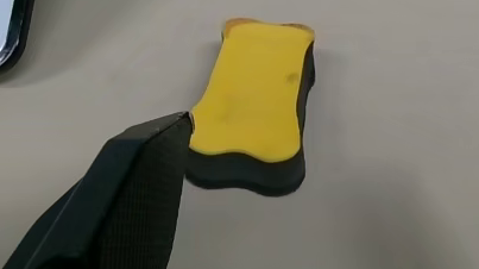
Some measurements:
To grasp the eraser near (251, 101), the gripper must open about 4 cm.
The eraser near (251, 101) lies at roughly 16 cm from the camera.
